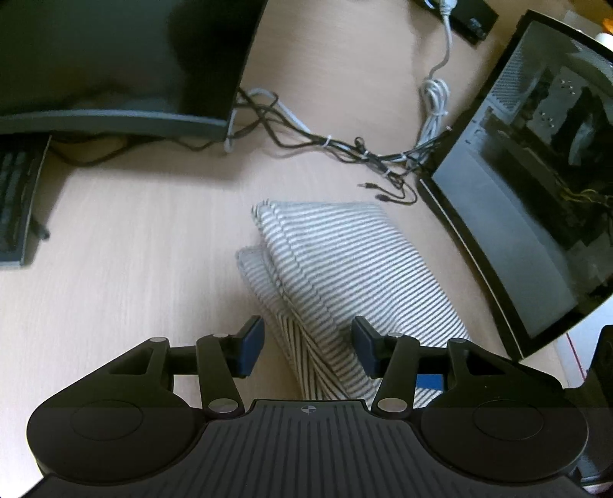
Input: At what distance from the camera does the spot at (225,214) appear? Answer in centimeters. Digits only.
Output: 28.6
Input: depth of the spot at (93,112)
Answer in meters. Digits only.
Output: 0.163
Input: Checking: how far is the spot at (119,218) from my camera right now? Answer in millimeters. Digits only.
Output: 232
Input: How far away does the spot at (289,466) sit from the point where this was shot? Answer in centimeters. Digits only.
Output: 4.4
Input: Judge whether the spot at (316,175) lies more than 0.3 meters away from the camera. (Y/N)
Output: Y
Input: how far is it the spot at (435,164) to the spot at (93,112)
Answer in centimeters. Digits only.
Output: 49.1
